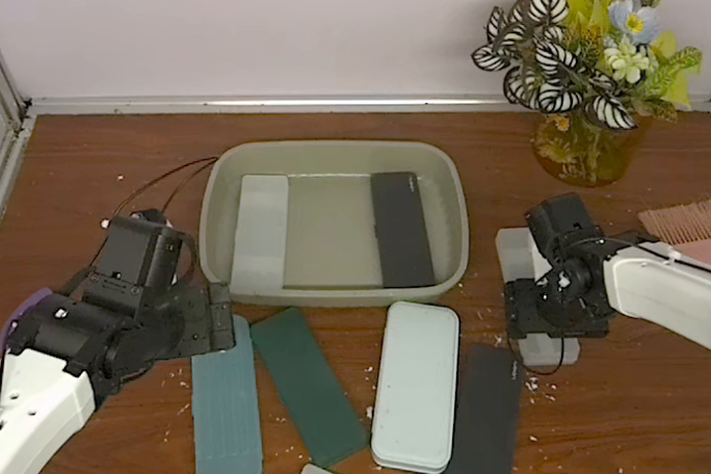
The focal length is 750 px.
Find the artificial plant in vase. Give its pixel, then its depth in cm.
(594, 68), 93.1 cm
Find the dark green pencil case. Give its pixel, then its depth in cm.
(326, 425), 89.5 cm
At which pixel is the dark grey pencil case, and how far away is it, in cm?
(481, 454), 85.6 cm
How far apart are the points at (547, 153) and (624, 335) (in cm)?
29.6
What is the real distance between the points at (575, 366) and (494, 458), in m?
0.169
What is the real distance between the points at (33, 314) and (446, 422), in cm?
50.7
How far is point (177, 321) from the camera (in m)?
0.707
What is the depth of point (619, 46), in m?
0.957
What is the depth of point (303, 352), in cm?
94.2
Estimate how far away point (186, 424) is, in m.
0.896
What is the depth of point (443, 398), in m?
0.891
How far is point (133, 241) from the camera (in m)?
0.618
